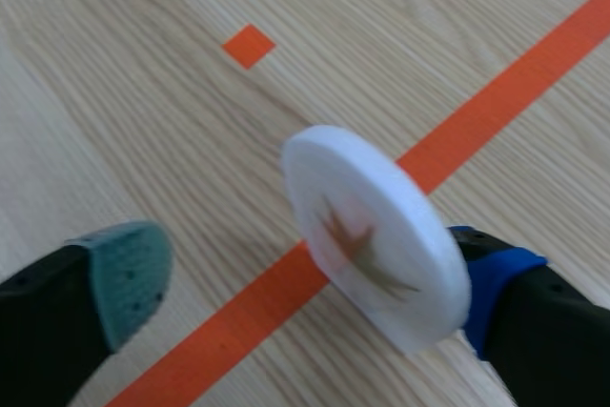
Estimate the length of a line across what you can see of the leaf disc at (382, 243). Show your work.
Actual size: about 5.8 cm
Edges: (291, 137), (456, 329)
Size in the image = sqrt((456 - 291)^2 + (329 - 137)^2) = 253 px
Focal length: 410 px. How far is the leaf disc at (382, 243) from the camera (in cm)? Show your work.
Depth = focal length * actual size / size in the image = 410 * 5.8 / 253 = 9.4 cm
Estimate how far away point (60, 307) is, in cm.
8.7
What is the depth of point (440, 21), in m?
0.196
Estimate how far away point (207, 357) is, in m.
0.149
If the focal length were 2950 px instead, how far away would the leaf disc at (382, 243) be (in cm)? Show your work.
Depth = focal length * actual size / size in the image = 2950 * 5.8 / 253 = 67.6 cm
